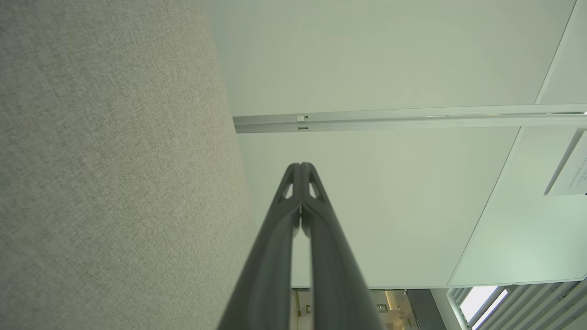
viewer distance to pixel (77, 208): 12.8 cm
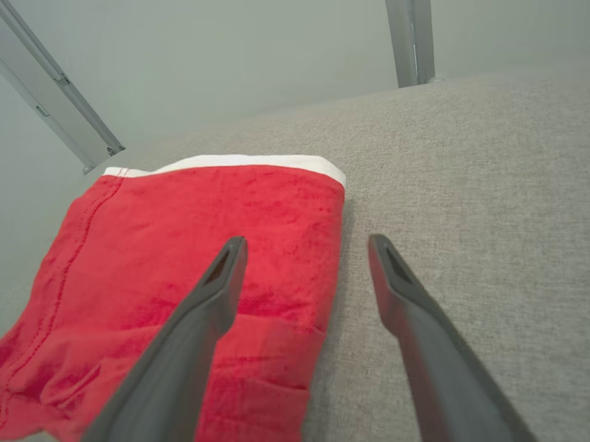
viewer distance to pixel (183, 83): 74.6 cm
